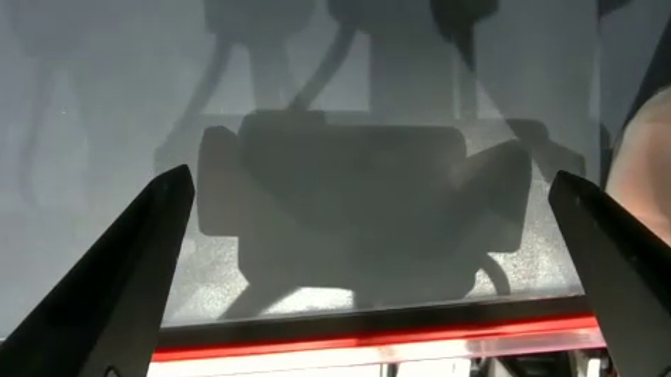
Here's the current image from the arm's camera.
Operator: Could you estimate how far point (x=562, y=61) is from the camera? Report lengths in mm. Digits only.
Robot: 137
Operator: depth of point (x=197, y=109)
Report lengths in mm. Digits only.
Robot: 143
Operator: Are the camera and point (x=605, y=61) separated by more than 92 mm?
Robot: yes
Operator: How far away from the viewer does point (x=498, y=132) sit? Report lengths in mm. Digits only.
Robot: 141
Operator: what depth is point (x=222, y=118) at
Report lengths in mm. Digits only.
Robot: 143
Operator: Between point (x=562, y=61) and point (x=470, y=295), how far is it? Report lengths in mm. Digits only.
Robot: 77
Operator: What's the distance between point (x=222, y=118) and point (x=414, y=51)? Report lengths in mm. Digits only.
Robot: 61
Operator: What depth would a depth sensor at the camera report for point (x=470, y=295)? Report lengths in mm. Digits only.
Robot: 151
